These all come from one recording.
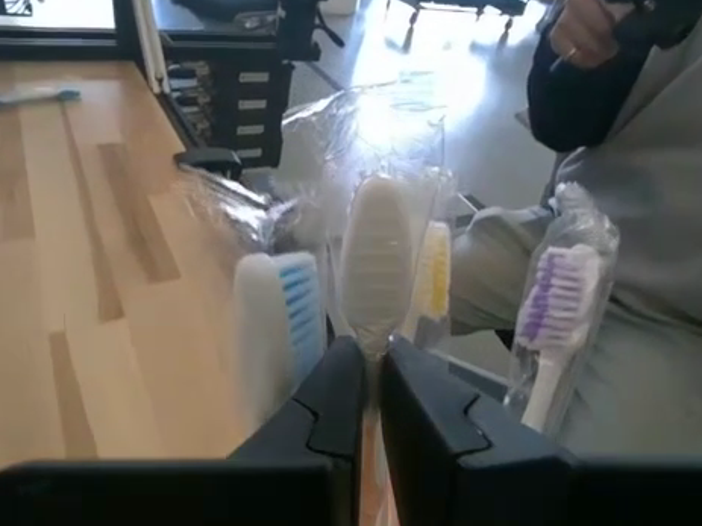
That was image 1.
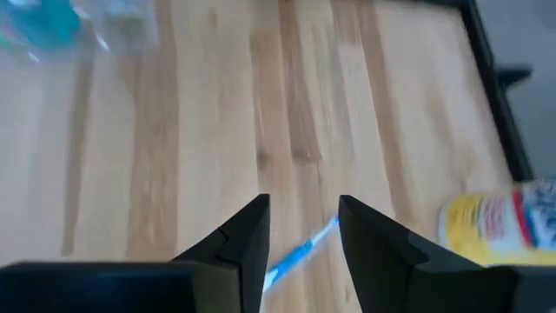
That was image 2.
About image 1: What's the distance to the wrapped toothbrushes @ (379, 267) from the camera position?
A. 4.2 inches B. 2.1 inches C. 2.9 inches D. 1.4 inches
A.
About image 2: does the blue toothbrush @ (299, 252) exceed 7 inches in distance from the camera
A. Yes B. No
A.
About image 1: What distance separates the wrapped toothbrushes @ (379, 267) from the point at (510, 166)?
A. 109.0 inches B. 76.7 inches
A.
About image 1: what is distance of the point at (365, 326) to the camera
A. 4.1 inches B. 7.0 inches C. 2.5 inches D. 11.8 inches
A.
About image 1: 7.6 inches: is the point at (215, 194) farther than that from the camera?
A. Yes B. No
A.
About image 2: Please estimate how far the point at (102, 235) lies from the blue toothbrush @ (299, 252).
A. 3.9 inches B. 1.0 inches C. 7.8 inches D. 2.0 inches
C.
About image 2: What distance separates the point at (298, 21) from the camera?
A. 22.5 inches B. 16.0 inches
B.
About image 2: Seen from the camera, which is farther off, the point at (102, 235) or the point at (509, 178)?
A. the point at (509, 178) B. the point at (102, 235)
A.
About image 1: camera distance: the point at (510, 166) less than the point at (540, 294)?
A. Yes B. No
B.
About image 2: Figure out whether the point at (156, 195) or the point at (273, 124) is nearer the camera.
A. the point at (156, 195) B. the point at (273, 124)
A.
